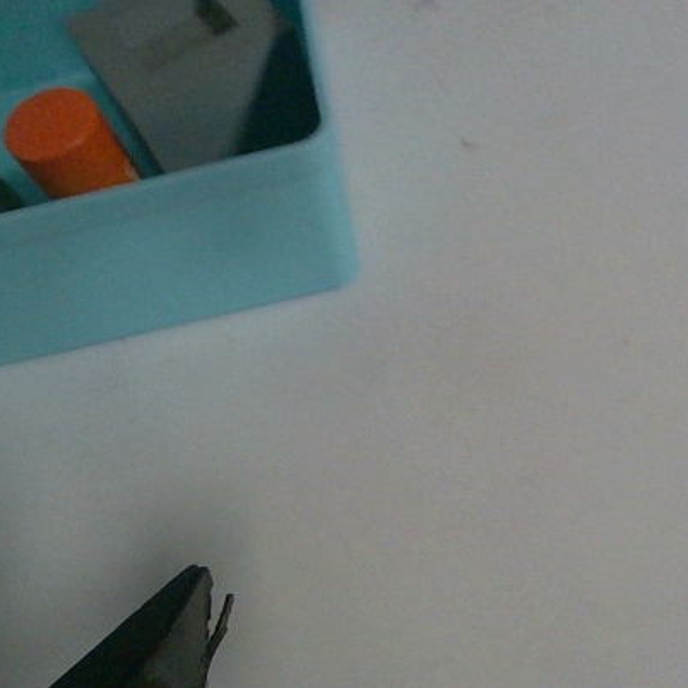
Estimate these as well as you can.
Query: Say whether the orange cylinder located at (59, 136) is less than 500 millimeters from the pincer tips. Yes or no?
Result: yes
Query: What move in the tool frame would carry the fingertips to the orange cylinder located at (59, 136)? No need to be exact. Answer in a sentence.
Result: Move 17 centimeters to the left, 3 centimeters up and 26 centimeters forward.
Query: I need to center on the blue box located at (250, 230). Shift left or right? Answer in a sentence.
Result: To line up with the blue box located at (250, 230), the gripper must shift left.
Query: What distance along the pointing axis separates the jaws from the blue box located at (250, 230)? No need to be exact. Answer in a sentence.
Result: The forward offset of the blue box located at (250, 230) from the gripper's fingertips along the gripper's pointing direction is 22 centimeters.
